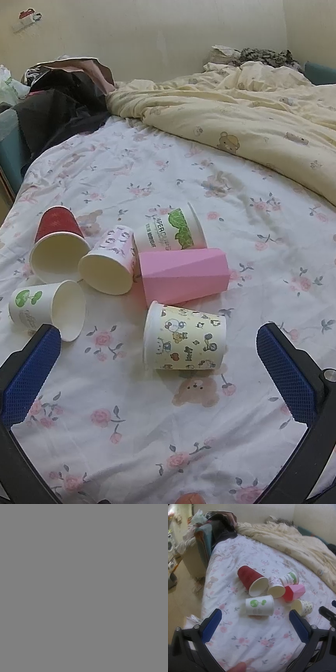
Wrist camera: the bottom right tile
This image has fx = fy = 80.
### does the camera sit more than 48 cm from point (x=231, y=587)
No

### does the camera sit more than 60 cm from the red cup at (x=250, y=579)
No

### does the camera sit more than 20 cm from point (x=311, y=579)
Yes

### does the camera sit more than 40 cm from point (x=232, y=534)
Yes

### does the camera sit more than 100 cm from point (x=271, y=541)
No

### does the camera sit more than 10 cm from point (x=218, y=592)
Yes

